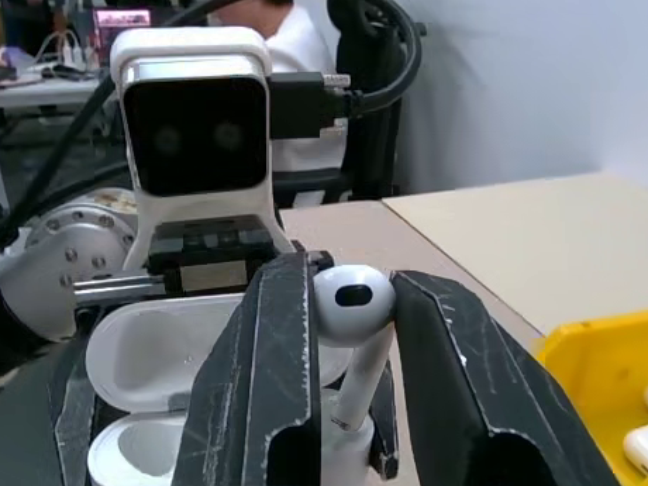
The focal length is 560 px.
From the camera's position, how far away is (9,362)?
25.1 centimetres

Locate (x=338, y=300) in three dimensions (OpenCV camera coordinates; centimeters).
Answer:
(0.2, 1.0, 9.5)

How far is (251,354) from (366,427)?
72 mm

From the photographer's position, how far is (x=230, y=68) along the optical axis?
14.6cm

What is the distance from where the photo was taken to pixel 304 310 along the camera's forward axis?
0.075 metres

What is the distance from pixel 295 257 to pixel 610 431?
358mm

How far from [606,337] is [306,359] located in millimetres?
344

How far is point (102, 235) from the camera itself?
0.744ft

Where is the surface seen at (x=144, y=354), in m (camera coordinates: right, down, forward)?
(-0.043, 0.027, 0.131)

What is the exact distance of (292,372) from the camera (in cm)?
6.4

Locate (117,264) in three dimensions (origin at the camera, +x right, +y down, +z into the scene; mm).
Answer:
(-87, 9, 233)

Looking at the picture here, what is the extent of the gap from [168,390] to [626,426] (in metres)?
0.349

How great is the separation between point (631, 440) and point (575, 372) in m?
0.049

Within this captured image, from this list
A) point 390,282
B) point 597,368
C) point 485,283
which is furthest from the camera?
point 485,283

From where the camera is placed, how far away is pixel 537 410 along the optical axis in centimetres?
6.3

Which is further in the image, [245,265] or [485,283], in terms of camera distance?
[485,283]

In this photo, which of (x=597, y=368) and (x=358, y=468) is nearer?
(x=358, y=468)

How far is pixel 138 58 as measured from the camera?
0.485ft

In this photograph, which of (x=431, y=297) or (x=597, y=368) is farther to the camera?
(x=597, y=368)

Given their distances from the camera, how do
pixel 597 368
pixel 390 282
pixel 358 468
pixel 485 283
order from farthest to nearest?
pixel 485 283
pixel 597 368
pixel 358 468
pixel 390 282

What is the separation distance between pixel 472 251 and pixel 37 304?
502 millimetres

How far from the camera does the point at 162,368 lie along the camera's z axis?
132 millimetres

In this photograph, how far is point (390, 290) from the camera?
0.096 meters
